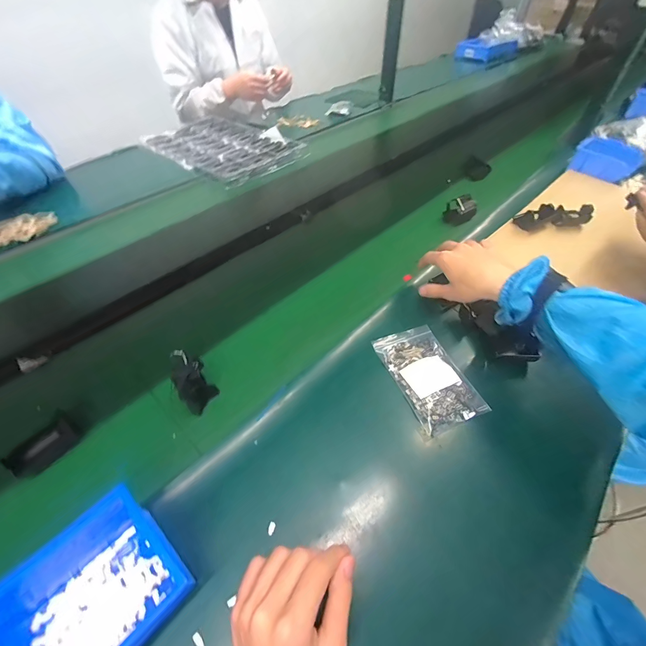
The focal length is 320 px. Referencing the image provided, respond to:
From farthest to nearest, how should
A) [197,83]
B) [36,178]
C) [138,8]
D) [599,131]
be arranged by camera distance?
[197,83], [138,8], [599,131], [36,178]

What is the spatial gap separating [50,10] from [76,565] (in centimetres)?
136.3

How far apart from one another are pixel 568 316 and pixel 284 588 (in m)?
0.371

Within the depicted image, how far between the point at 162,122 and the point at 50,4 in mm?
370

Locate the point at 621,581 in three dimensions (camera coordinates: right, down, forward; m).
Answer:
(0.776, 0.674, 0.843)

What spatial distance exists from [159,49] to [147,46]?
3.6 cm

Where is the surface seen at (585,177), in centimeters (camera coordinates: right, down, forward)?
(64.3, -35.6, 79.4)

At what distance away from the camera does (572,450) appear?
1.308ft

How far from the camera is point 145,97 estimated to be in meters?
1.145

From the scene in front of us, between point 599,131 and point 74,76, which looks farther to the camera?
point 74,76

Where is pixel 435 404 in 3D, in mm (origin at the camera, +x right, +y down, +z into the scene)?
(145, 105, 418)

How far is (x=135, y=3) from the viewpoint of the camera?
3.272 ft

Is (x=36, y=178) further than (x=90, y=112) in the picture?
No

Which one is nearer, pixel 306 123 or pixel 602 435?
pixel 602 435

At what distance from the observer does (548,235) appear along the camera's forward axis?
69.0cm

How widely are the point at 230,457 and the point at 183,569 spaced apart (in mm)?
109

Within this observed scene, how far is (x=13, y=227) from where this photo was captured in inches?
27.49

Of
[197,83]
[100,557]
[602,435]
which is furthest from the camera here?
[197,83]

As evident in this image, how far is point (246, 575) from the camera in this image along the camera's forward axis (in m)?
0.275

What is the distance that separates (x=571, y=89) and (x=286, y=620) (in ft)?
6.305

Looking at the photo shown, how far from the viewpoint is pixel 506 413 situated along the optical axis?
44.9cm

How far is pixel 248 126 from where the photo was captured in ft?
3.614

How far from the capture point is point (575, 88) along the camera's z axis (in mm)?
1322
